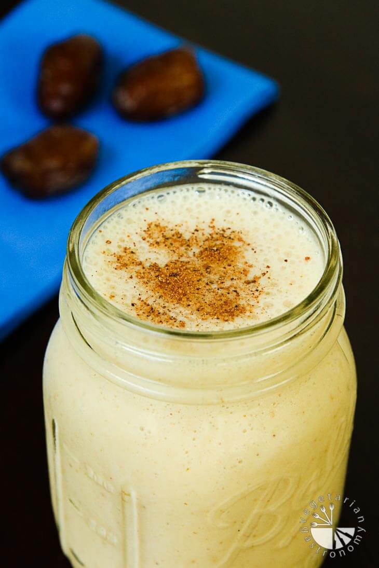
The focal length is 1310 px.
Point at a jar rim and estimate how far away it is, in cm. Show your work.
Position in the image: (239, 332)
Endpoints: (66, 257), (339, 250)
Size in pixels = √((339 − 66)² + (257 − 250)²) = 273 px
Actual size ≈ 6.9 cm
Depth = focal length × actual size / size in pixels = 1310 × 6.9 / 273 = 33.1 cm
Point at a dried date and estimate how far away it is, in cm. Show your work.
Position in the image: (160, 85)
Endpoints: (114, 105), (199, 69)
Size in pixels = √((199 − 114)² + (105 − 69)²) = 92 px
Actual size ≈ 3.9 cm
Depth = focal length × actual size / size in pixels = 1310 × 3.9 / 92 = 55.5 cm
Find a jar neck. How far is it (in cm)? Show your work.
Position in the image: (200, 350)
Endpoints: (62, 318), (343, 309)
Size in pixels = √((343 − 62)² + (318 − 309)²) = 281 px
Actual size ≈ 7.0 cm
Depth = focal length × actual size / size in pixels = 1310 × 7.0 / 281 = 32.6 cm
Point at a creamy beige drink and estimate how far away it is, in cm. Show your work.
Position in the image: (204, 259)
Endpoints: (84, 255), (323, 261)
Size in pixels = √((323 − 84)² + (261 − 255)²) = 239 px
Actual size ≈ 6.5 cm
Depth = focal length × actual size / size in pixels = 1310 × 6.5 / 239 = 35.6 cm
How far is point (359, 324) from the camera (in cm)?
46.8
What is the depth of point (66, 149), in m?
0.519
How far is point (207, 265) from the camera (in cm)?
35.4
